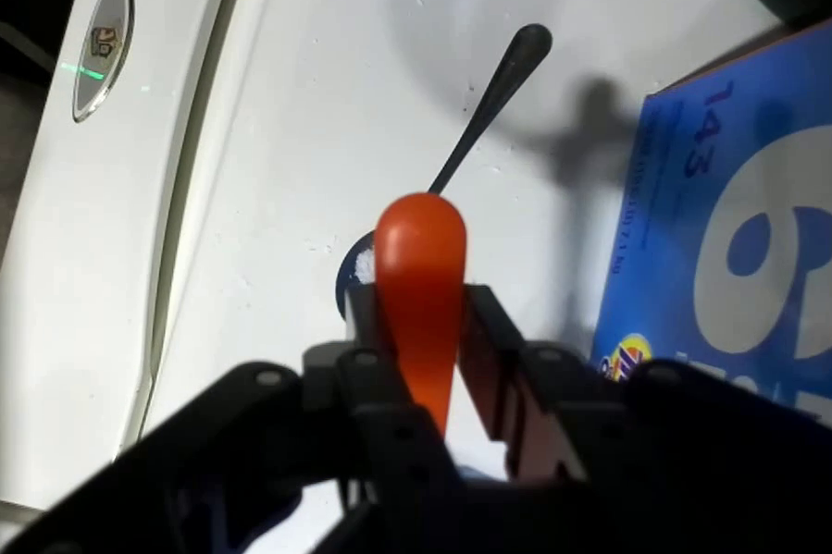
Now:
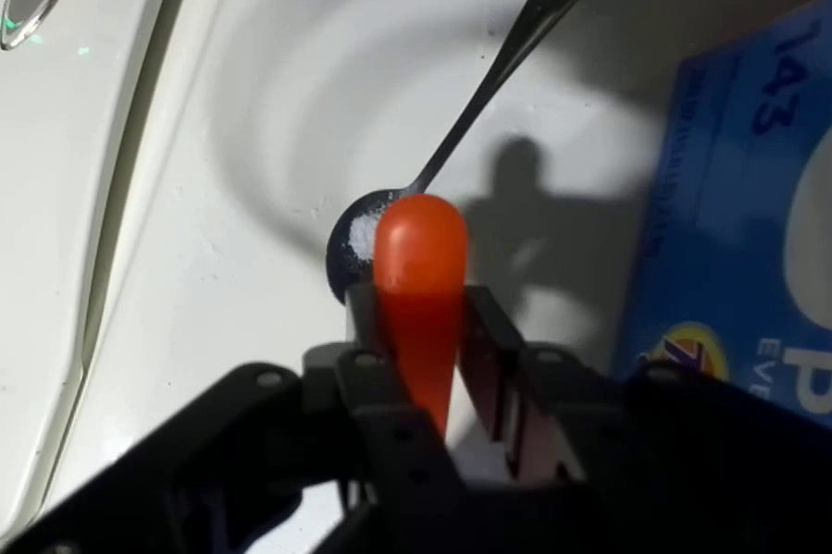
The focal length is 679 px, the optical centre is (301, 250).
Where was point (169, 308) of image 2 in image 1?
[215, 330]
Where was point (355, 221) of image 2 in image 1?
[360, 256]
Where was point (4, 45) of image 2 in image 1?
[76, 118]
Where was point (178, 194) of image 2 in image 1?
[217, 239]
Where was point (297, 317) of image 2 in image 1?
[317, 334]
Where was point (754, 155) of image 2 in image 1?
[685, 195]
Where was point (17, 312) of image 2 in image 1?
[98, 335]
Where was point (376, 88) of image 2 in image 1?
[375, 142]
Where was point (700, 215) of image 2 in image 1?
[648, 241]
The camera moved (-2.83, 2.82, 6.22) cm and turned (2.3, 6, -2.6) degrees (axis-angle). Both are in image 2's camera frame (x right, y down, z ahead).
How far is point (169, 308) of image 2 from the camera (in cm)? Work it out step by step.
In image 1: (215, 330)
Lens distortion: small
With the camera's turn undone = (215, 330) rotated by (-2.3, -6, 2.6) degrees = (137, 354)
Parallax in y = 354 - 308 = 46 px
Pixels from centre = 354 - 250 = 104 px
Depth = (focal length * move down - pixels from centre * move ahead) / parallax = (679 * 2.82 - 104 * 6.22) / 46 = (1914.78 - 646.88) / 46 = 1267.9 / 46 = 27.6 cm
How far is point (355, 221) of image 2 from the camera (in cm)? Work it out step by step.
In image 1: (360, 256)
Lens distortion: small
With the camera's turn undone = (360, 256) rotated by (-2.3, -6, 2.6) degrees = (288, 284)
Parallax in x = 288 - 355 = -67 px
Pixels from centre = 288 - 301 = -13 px
Depth = (focal length * move right - pixels from centre * move ahead) / parallax = (679 * (-2.83) - (-13) * 6.22) / (-67) = (-1921.57 - (-80.86)) / (-67) = -1840.71 / (-67) = 27.5 cm
